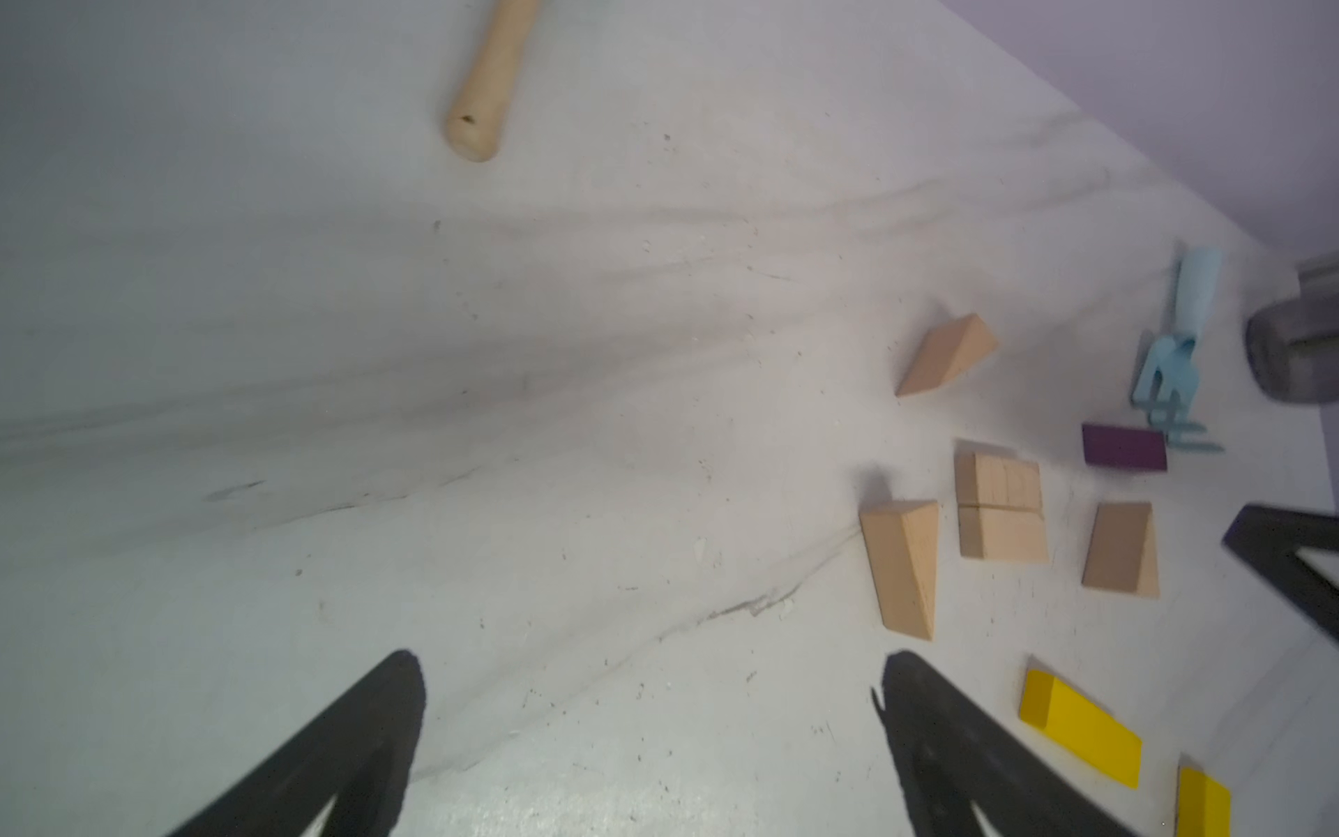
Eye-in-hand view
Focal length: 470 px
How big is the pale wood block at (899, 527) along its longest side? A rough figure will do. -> It measures roughly 6 cm.
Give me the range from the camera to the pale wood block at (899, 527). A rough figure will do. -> Around 24 cm.
